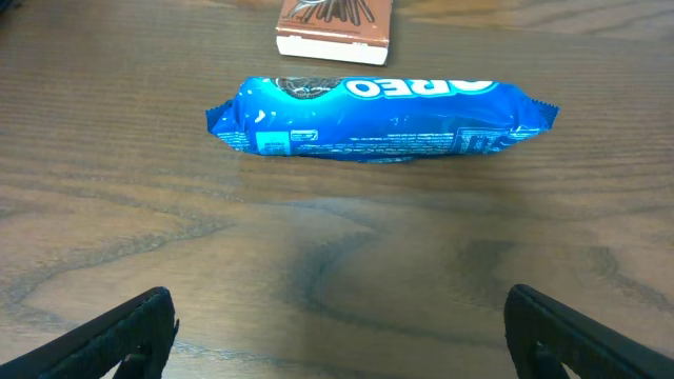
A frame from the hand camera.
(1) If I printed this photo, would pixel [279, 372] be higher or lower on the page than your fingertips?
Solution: lower
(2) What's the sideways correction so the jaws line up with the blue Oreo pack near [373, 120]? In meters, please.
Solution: right 0.020 m
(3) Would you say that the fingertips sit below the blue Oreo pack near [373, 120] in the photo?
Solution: yes
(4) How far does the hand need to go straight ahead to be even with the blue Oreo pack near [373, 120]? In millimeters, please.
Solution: 102 mm
